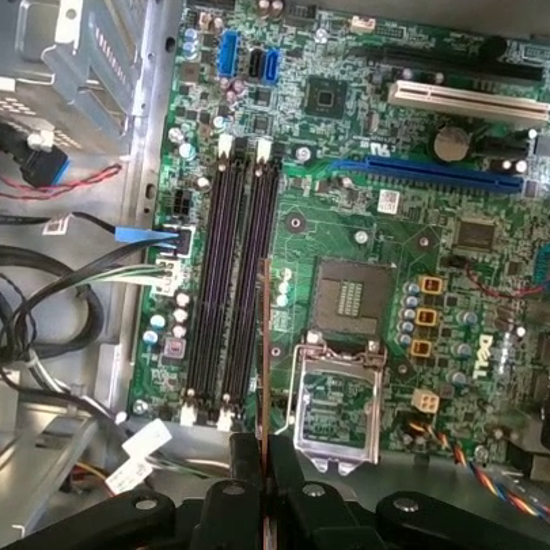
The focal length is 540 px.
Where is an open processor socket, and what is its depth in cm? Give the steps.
Location: (337, 360)
Edges: (331, 462), (338, 355)
Apparent size = sqrt((338 - 331)^2 + (462 - 355)^2) = 107 px
True size: about 5.9 cm
Depth = focal length * true size / apparent size = 540 * 5.9 / 107 = 29.8 cm
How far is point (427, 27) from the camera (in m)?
0.30
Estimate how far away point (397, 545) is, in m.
0.10
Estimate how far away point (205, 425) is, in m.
0.31
